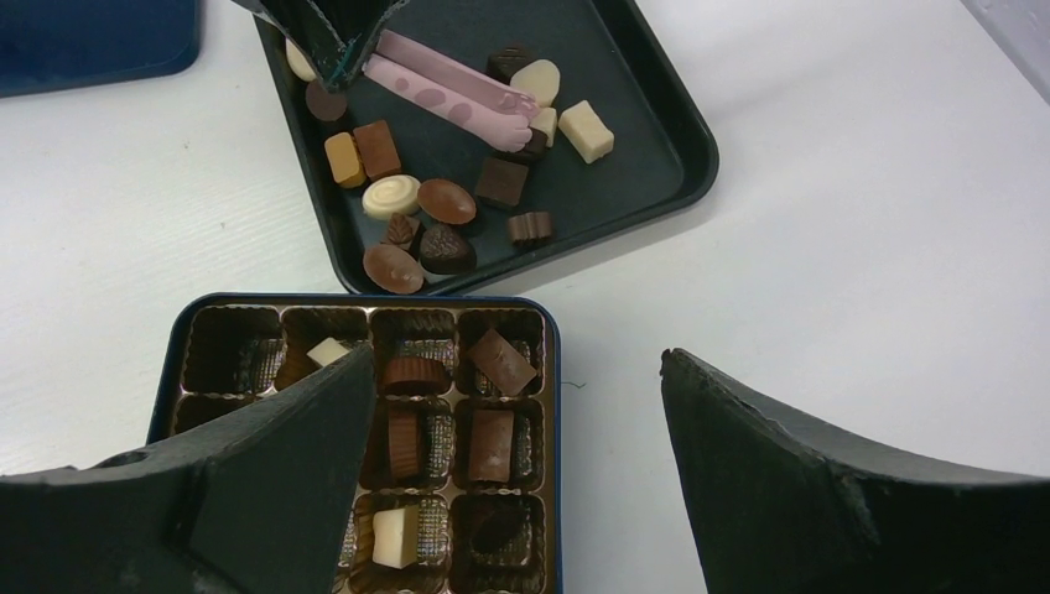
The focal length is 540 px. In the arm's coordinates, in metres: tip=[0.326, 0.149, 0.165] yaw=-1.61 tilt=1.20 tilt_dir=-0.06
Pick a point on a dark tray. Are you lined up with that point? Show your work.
Dark tray: at (603, 197)
Going straight down, the gripper lands at: (507, 406)
Error right in the image ≈ 0.061 m
Error up in the image ≈ 0.134 m
Image right, in the arm's axes = (cos(yaw), sin(yaw)) = (cos(-1.61), sin(-1.61)) = (-0.039, -0.999)
Image up, in the arm's axes = (-sin(yaw), cos(yaw)) = (0.999, -0.039)
Move = error right × image right + error up × image up = 0.061 × (-0.039, -0.999) + 0.134 × (0.999, -0.039) = (0.131, -0.066) m
New position = tip + move = (0.326, 0.149) + (0.131, -0.066) = (0.457, 0.083) m
Length of the move = √(0.131² + (-0.066)²) = 0.147 m
Lined up (within 0.02 m)? 0.147 ≥ 0.02, so no
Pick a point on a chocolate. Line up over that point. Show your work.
Chocolate: at (446, 201)
Going straight down, the gripper lands at: (507, 406)
Error right in the image ≈ -0.036 m
Error up in the image ≈ 0.122 m
Image right, in the arm's axes = (cos(yaw), sin(yaw)) = (cos(-1.61), sin(-1.61)) = (-0.039, -0.999)
Image up, in the arm's axes = (-sin(yaw), cos(yaw)) = (0.999, -0.039)
Move = error right × image right + error up × image up = -0.036 × (-0.039, -0.999) + 0.122 × (0.999, -0.039) = (0.123, 0.031) m
New position = tip + move = (0.326, 0.149) + (0.123, 0.031) = (0.449, 0.180) m
Length of the move = √(0.123² + 0.031²) = 0.127 m
Lined up before moving (within 0.02 m)? 0.127 ≥ 0.02, so no
